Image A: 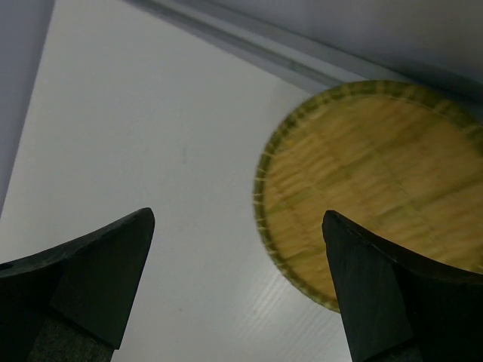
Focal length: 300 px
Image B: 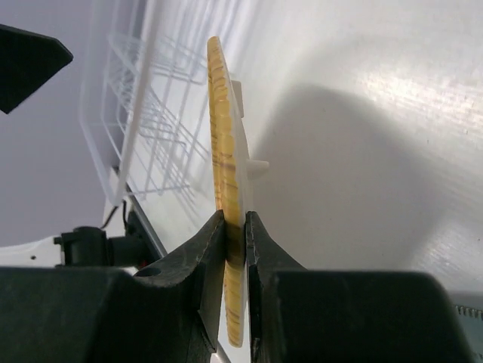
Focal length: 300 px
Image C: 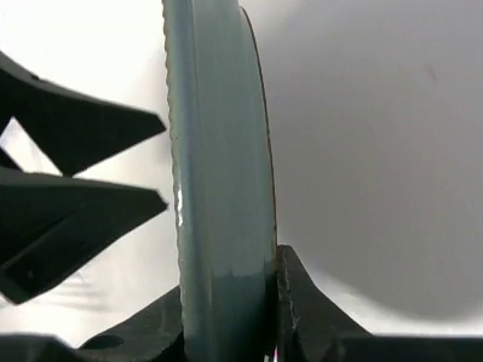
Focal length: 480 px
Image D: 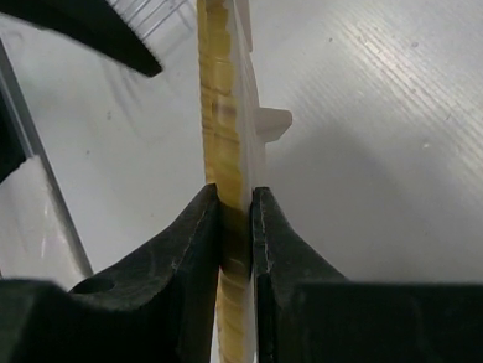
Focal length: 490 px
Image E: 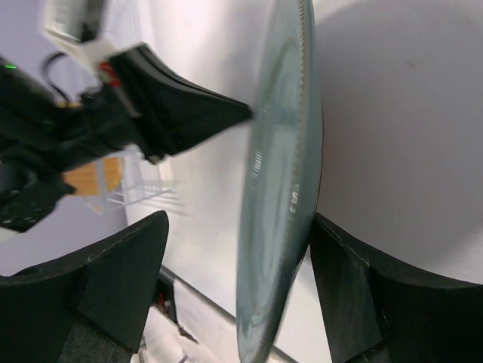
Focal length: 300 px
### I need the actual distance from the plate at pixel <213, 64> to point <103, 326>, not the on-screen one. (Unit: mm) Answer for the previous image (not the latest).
91 mm

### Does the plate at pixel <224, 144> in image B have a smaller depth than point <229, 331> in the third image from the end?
no

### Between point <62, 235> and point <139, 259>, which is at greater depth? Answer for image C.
point <139, 259>

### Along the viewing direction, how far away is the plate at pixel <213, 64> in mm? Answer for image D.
126 mm

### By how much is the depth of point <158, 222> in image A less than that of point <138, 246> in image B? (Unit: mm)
209 mm

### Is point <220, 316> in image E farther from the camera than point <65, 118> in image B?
no

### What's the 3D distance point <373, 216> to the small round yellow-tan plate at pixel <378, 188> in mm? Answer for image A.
21 mm

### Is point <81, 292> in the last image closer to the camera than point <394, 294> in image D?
no

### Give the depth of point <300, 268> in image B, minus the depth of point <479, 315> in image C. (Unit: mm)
-120 mm

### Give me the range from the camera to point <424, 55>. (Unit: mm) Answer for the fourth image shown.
322 mm

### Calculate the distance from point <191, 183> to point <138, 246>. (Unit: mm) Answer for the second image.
205 mm

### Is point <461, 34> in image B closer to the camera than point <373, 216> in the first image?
yes

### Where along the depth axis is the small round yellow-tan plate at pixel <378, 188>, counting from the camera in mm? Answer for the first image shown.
224 mm

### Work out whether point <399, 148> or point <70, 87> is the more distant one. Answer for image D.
point <70, 87>

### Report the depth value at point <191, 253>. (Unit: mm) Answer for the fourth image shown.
93 mm

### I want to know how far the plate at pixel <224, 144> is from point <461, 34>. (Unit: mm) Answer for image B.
173 mm

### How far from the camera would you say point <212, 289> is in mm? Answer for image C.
74 mm

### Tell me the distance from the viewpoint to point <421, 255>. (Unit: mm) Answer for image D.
303 mm

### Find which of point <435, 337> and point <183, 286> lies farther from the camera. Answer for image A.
point <183, 286>

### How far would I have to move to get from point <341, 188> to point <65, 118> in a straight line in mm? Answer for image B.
677 mm

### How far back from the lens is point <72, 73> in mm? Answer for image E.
816 mm

